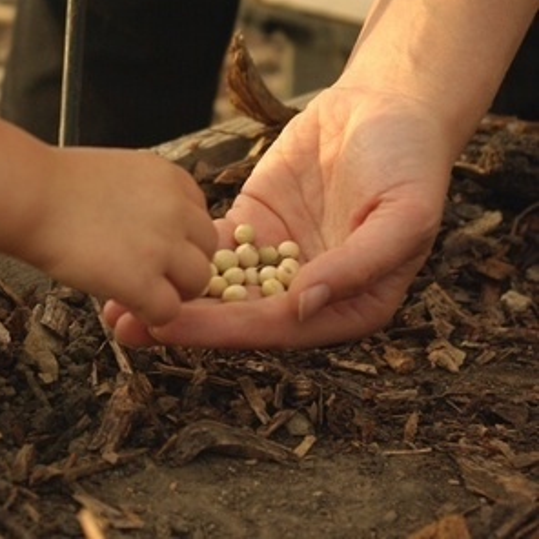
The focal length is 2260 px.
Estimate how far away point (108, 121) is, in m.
1.467
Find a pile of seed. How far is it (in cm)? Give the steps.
Position in the image: (252, 268)
Opposite edges: (210, 279), (299, 252)
Size in the image = √((299 - 210)² + (279 - 252)²) = 93 px
Real size ≈ 4.4 cm
Depth = focal length · real size / size in the image = 2260 · 4.4 / 93 = 106.9 cm
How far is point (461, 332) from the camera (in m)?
1.156
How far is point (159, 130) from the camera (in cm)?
148.9
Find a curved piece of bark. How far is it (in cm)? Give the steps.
Position in the image: (252, 88)
Opposite edges: (230, 42), (279, 126)
Size in the image = √((279 - 230)² + (126 - 42)²) = 97 px
Real size ≈ 5.4 cm
Depth = focal length · real size / size in the image = 2260 · 5.4 / 97 = 125.8 cm
